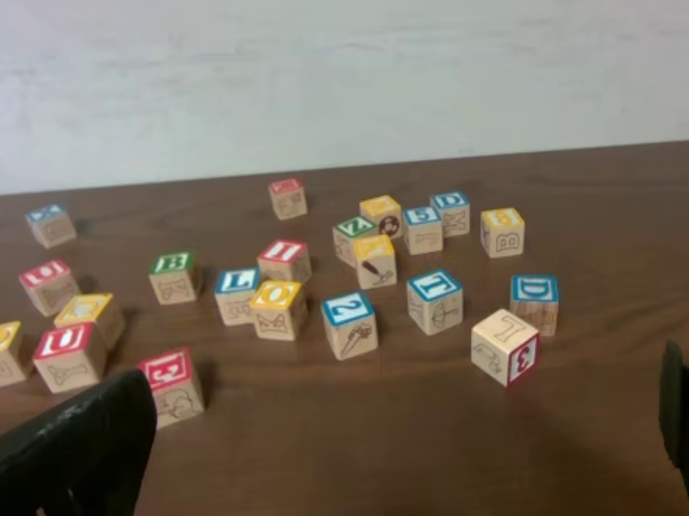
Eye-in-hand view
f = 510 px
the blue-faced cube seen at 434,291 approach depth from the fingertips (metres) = 0.23
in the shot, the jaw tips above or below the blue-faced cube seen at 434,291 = below
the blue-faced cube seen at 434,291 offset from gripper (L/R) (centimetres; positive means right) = 2
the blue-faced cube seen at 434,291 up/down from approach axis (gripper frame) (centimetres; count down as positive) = 11
